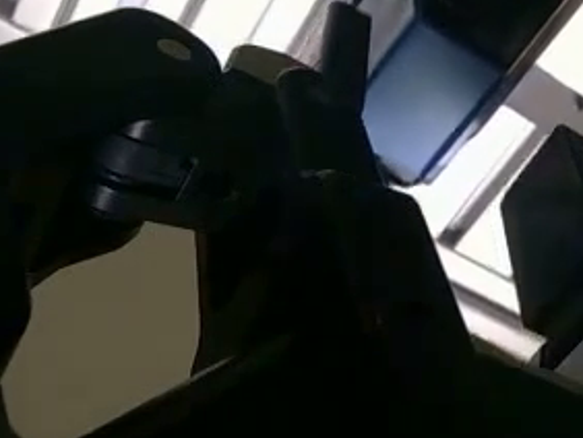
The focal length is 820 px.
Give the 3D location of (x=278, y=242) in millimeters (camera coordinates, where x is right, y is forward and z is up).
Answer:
(-1, 98, -3)

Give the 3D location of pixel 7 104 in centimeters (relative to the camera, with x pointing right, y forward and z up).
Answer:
(-3.0, 9.1, 1.2)

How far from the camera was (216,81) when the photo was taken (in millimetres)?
109

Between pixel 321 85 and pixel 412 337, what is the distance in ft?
0.173

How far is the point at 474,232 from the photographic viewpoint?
1.139 ft

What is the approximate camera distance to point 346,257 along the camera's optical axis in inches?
3.32

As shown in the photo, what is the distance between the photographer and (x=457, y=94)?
0.139 metres

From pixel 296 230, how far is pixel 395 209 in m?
0.012

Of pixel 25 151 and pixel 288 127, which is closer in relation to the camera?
pixel 25 151

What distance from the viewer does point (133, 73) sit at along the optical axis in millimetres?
101

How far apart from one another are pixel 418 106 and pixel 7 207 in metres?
0.081

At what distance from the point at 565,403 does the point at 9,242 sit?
56mm

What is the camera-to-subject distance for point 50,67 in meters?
0.097

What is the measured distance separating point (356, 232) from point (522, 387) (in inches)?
0.92

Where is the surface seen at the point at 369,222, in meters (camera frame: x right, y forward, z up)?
(0.009, 0.090, 0.000)

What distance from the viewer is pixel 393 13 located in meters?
0.150

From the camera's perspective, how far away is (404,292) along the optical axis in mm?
82

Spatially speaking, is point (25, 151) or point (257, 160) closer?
point (25, 151)

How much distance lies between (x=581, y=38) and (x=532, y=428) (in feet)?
0.725

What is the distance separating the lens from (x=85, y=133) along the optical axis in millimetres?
92
